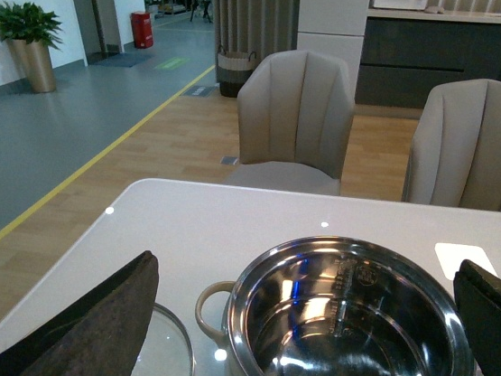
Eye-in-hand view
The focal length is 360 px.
Is the lid at (x=162, y=371) positioned less than 70 cm from the arm's fingertips?
[A] No [B] Yes
B
